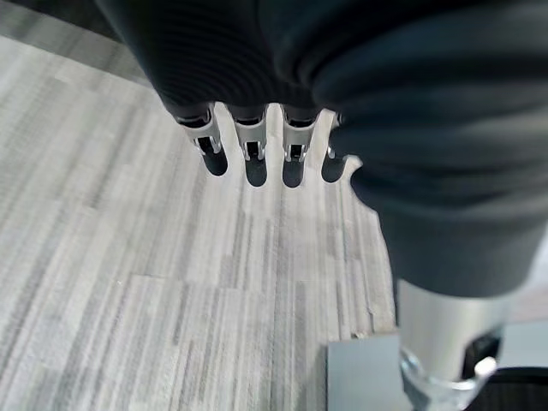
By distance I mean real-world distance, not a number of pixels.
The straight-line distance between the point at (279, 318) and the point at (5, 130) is 72cm.
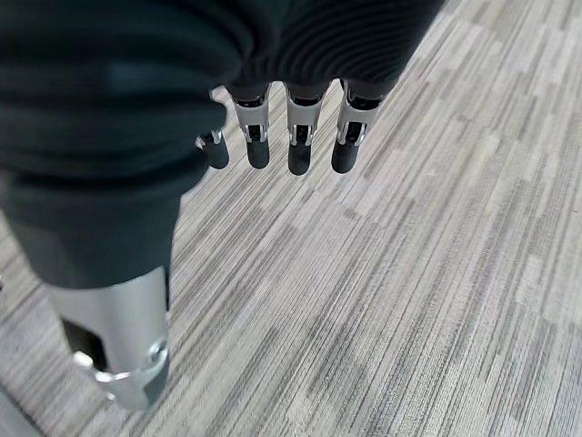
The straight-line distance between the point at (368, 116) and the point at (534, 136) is 95cm.
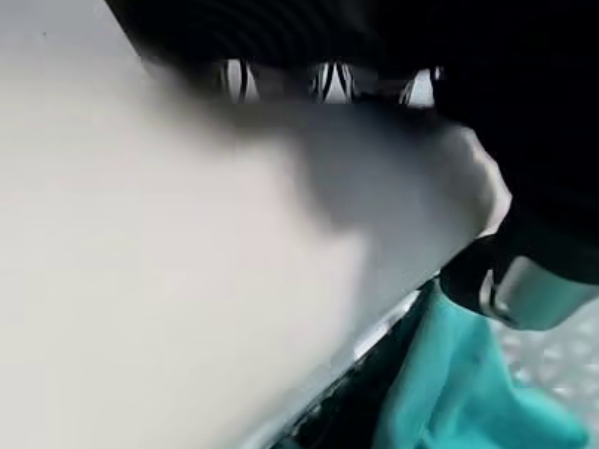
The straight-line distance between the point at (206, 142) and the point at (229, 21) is 3cm.
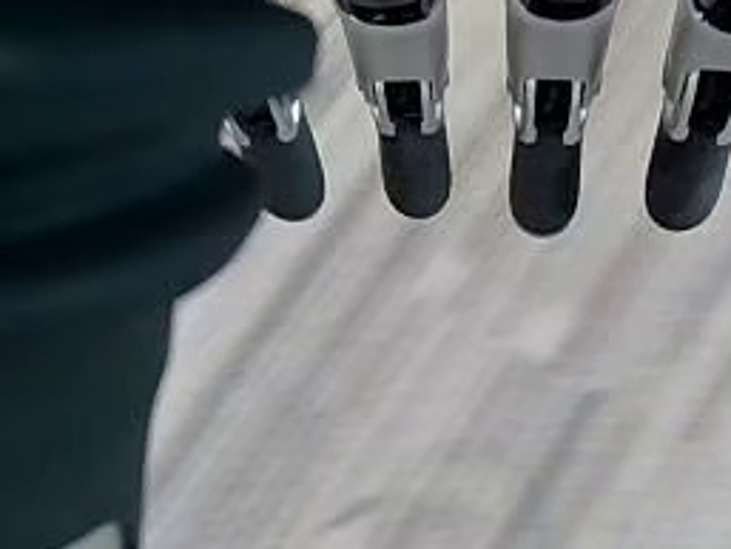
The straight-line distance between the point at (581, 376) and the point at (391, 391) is 15cm.
